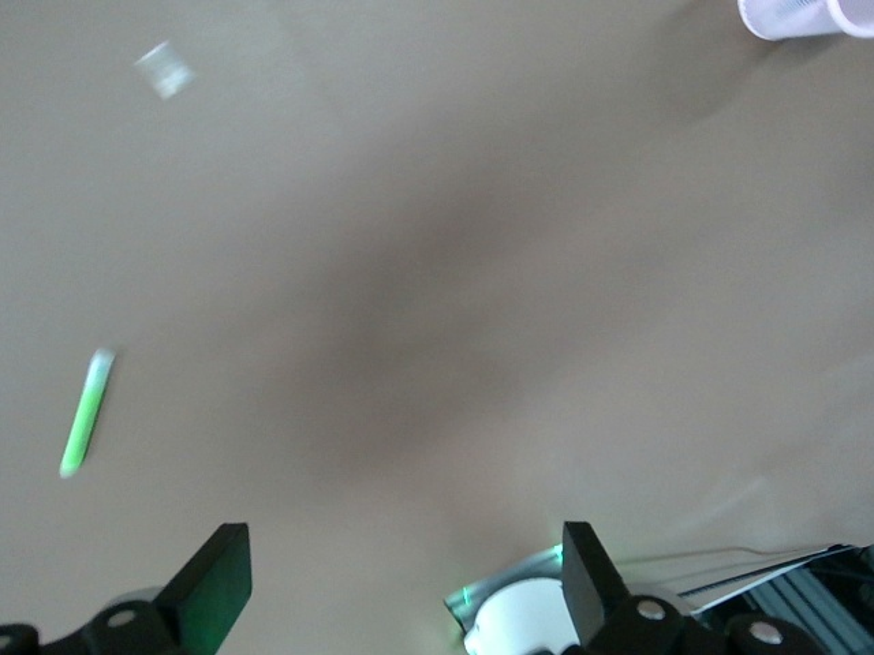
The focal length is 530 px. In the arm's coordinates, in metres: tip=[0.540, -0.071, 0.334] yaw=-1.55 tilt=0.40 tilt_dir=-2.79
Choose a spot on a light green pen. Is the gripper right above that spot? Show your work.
Light green pen: at (101, 362)
Where the gripper would land: (374, 232)
Offset right in the image ~ -0.252 m
Offset up in the image ~ -0.102 m
Image right, in the arm's axes = (cos(yaw), sin(yaw)) = (cos(-1.55), sin(-1.55)) = (0.021, -1.000)
Image up, in the arm's axes = (-sin(yaw), cos(yaw)) = (1.000, 0.021)
Move = offset right * image right + offset up * image up = -0.252 * (0.021, -1.000) + (-0.102) * (1.000, 0.021) = (-0.107, 0.250) m
Target = tip + move = (0.540, -0.071) + (-0.107, 0.250) = (0.433, 0.179) m
Distance to move = sqrt((-0.107)**2 + 0.250**2) = 0.272 m
Lined up (within 0.02 m)? 0.272 >= 0.02, so no
